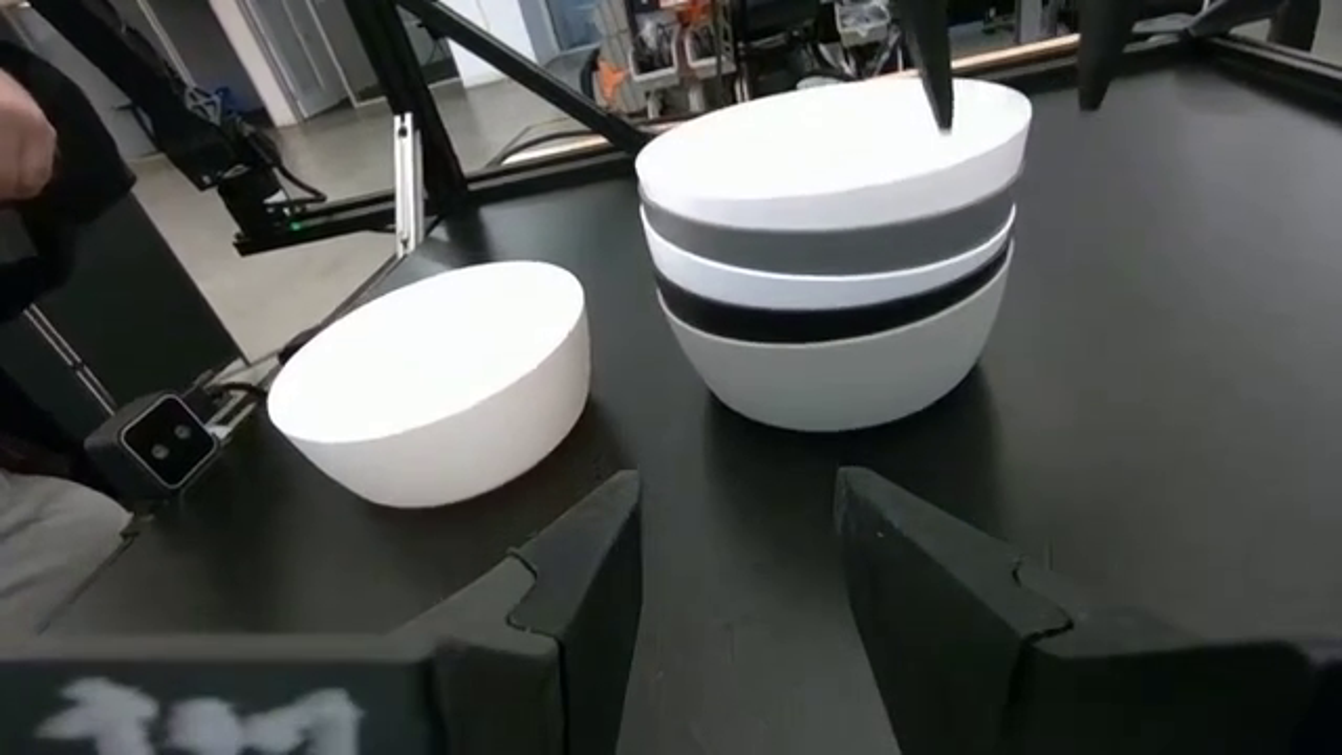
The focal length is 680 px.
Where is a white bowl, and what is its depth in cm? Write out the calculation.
Location: (453, 426)
Edges: (299, 448), (585, 333)
Size in the image = √((585 - 299)² + (448 - 333)²) = 308 px
Actual size ≈ 12.9 cm
Depth = focal length · actual size / size in the image = 680 · 12.9 / 308 = 28.5 cm
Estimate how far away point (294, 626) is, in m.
0.275
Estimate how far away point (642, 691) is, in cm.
21.7
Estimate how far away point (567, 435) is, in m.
0.341
